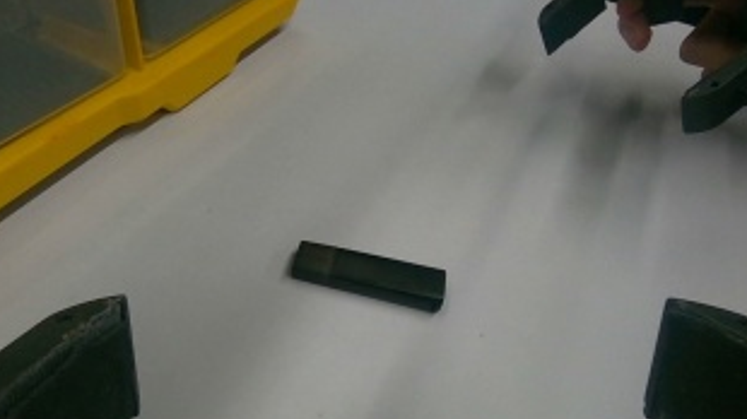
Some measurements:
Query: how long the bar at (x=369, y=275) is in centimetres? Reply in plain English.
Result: I make the bar at (x=369, y=275) about 6.2 cm.
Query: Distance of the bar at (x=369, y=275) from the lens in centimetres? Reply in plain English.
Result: Roughly 20.6 cm.
